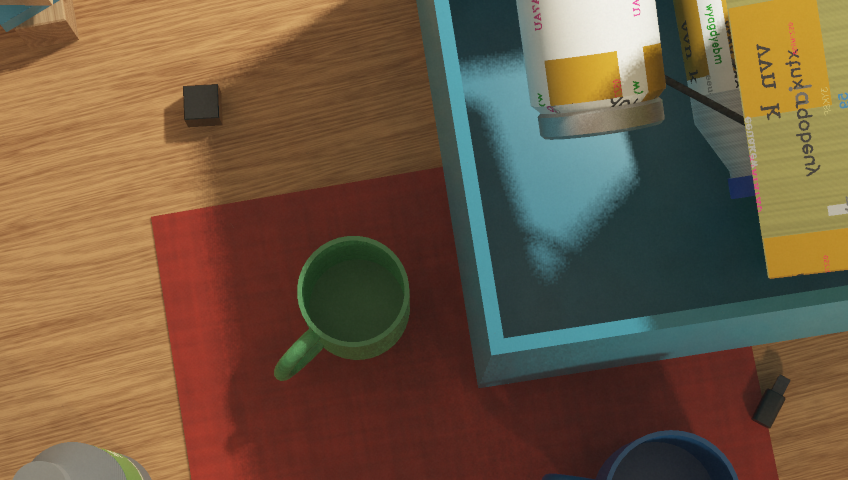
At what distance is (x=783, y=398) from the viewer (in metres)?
1.215

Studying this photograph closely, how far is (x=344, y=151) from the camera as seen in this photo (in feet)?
4.109

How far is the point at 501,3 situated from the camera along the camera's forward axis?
4.150 feet

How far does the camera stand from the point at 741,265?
1.236m

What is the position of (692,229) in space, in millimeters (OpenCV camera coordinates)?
(180, -7, 1240)

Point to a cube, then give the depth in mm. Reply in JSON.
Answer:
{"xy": [202, 105], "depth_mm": 1233}

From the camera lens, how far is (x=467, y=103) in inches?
49.35

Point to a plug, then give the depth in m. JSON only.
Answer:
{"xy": [771, 403], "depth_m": 1.214}

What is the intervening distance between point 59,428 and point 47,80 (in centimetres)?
23.6

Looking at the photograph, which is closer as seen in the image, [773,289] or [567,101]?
[567,101]

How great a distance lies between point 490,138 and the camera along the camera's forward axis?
1.250 metres

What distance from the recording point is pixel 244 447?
1.219m

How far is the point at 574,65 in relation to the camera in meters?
1.040

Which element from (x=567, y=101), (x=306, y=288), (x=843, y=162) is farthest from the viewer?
(x=306, y=288)

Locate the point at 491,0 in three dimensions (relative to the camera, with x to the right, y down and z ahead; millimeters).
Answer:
(46, -163, 1265)

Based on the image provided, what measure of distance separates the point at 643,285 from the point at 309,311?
0.223m

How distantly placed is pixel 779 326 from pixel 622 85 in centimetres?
18.7

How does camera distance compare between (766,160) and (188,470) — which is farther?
(188,470)

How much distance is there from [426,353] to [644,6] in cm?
30.1
